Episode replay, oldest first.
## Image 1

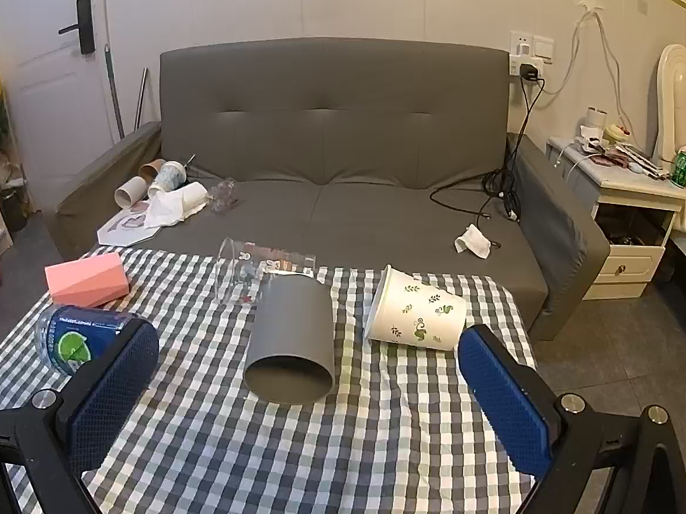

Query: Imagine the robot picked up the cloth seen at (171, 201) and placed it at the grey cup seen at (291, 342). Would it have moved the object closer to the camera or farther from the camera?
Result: closer
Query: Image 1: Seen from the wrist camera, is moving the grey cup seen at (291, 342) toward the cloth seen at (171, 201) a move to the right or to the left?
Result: left
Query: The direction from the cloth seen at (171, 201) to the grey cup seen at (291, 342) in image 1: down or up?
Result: down
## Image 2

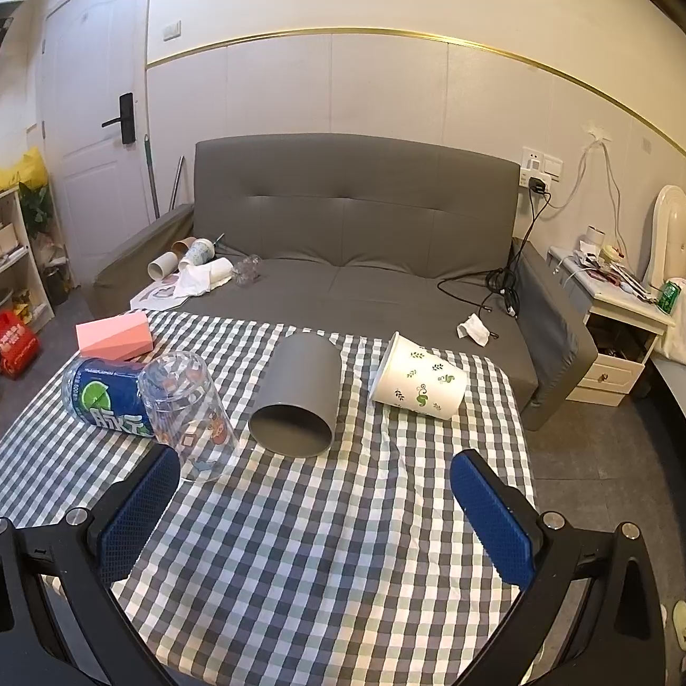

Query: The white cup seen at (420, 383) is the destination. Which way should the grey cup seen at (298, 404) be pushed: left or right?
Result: right
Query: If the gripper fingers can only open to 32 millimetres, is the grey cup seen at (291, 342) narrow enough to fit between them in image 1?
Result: no
